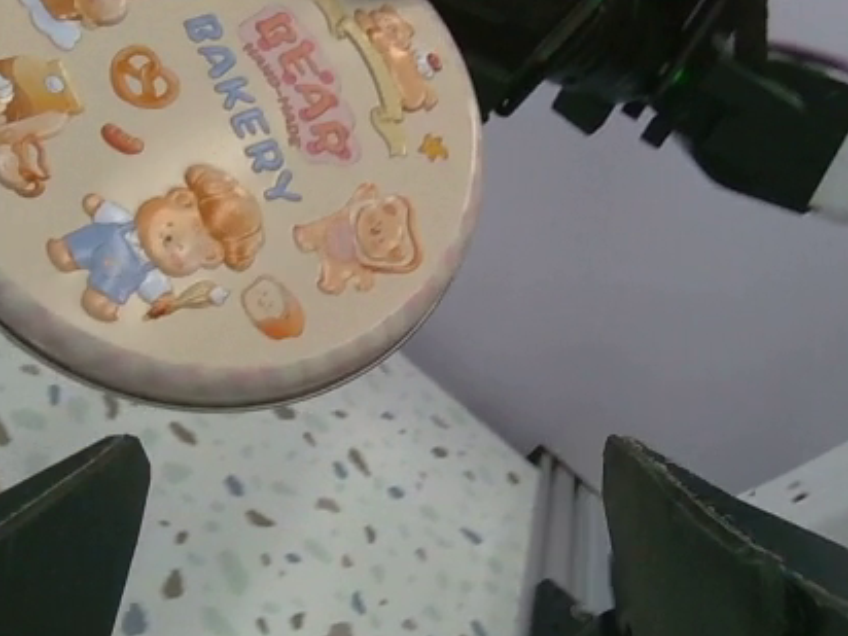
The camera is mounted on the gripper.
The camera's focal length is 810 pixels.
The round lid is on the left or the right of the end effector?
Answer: left
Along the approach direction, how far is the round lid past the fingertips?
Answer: 67 millimetres
